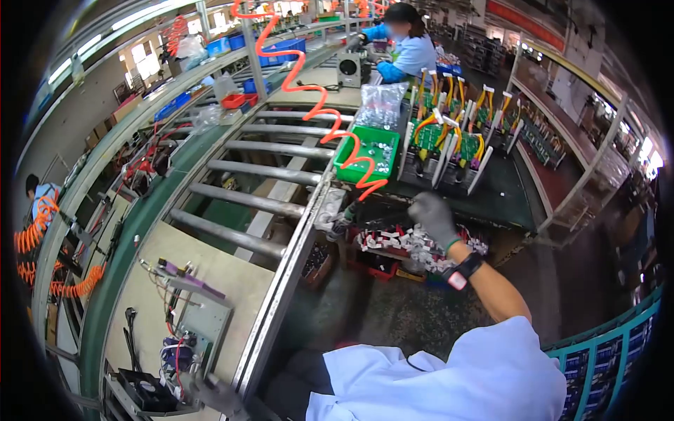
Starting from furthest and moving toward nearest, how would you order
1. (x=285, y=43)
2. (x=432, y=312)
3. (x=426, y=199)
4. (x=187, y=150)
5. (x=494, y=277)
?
(x=285, y=43)
(x=432, y=312)
(x=187, y=150)
(x=426, y=199)
(x=494, y=277)

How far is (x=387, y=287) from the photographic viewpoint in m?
1.23

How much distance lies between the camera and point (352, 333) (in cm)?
107.1

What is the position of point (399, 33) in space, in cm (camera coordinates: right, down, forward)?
(40.7, -129.4, 109.6)

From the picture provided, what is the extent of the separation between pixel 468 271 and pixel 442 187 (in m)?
0.35

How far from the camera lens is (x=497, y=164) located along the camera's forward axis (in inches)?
30.06

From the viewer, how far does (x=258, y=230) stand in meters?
0.89

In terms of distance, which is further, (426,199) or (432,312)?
(432,312)

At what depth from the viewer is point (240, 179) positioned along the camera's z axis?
5.737ft

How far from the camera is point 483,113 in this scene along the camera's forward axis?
0.79 m

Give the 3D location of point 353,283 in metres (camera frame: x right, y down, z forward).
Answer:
(0.062, 0.414, 1.249)

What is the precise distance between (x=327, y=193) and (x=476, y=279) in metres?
0.50

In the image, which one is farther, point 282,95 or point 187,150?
point 282,95

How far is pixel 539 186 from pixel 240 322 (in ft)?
6.84

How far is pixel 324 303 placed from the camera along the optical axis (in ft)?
3.99

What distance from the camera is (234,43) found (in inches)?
31.19

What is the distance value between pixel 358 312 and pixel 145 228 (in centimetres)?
117.6

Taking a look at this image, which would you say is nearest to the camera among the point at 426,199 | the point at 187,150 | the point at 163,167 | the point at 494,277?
the point at 494,277

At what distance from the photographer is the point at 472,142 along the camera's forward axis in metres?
0.61

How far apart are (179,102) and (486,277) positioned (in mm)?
2311

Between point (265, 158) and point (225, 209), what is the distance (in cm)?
61.0

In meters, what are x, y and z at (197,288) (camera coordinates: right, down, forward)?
(-0.299, 0.151, 0.350)
